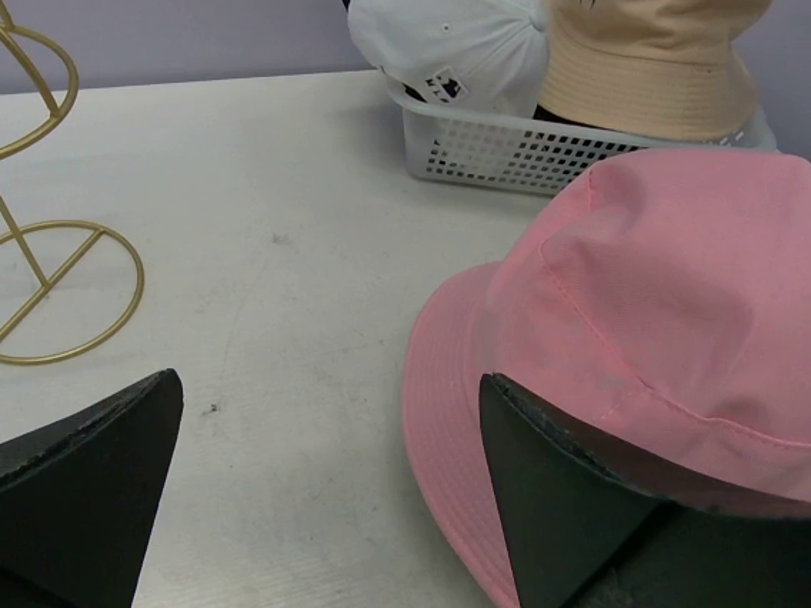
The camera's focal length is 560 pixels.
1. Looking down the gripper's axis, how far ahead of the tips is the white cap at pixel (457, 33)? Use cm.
35.5
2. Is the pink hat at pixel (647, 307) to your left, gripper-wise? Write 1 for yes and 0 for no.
0
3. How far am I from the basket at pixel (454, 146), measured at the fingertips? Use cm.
41.2
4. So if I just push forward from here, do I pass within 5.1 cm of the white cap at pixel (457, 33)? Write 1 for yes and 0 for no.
0
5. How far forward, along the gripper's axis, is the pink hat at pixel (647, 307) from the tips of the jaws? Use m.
0.049
